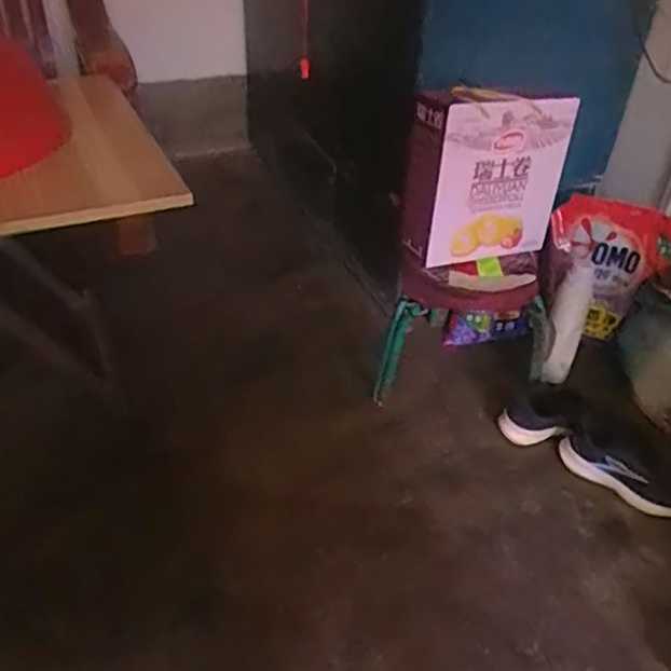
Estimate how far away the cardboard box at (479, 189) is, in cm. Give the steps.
Endpoints: (469, 87), (469, 262)
Physical size ≈ 29.4 cm
Size in the image = 262 - 87 = 175 px
Focal length ≈ 650 px
Depth = focal length × physical size / size in the image = 650 × 29.4 / 175 = 109.2 cm
